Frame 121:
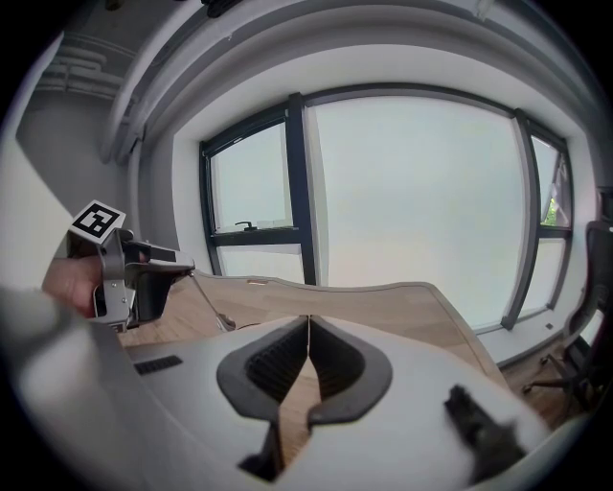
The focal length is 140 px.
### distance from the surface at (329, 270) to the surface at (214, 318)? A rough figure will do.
approx. 71 cm

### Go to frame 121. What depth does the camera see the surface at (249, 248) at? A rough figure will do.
approx. 109 cm

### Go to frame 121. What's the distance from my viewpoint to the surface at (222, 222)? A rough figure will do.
approx. 115 cm

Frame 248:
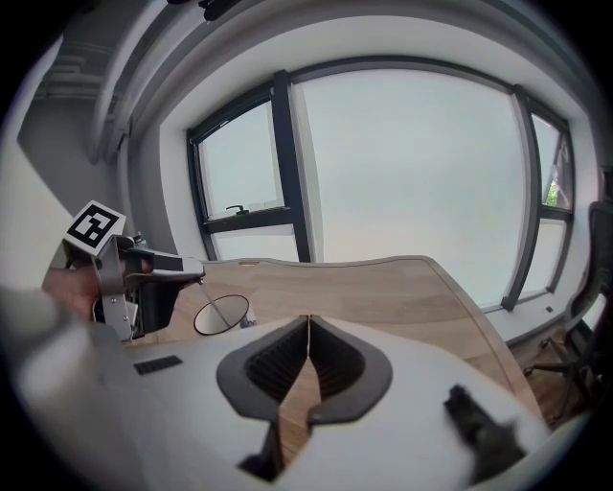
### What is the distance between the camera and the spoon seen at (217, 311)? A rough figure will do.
approx. 18 cm

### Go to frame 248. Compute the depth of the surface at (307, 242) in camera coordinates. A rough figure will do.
approx. 82 cm

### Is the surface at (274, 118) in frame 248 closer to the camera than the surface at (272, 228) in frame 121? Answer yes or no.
yes

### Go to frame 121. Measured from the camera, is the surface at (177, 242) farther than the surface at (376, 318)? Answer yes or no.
yes

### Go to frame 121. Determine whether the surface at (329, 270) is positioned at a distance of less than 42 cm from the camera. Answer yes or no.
no

